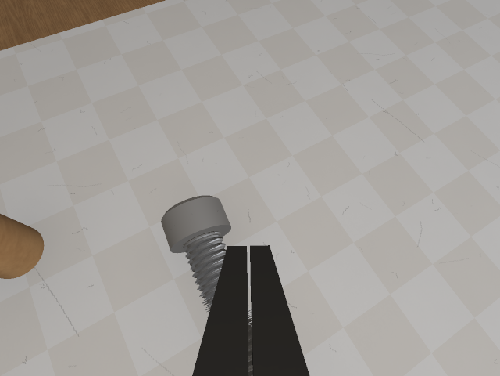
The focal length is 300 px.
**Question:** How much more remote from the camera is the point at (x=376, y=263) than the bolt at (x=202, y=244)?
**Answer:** By about 1.0 inches.

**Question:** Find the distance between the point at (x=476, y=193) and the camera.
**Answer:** It's 7.2 inches away.

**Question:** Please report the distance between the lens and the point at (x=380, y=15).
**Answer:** I'd say 9.5 inches.

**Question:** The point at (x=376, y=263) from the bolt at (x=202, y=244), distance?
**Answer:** About 3.8 inches, straight-line.

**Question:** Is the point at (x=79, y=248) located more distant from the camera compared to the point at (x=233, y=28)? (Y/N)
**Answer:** N

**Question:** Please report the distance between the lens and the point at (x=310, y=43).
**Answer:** That's 8.8 inches.

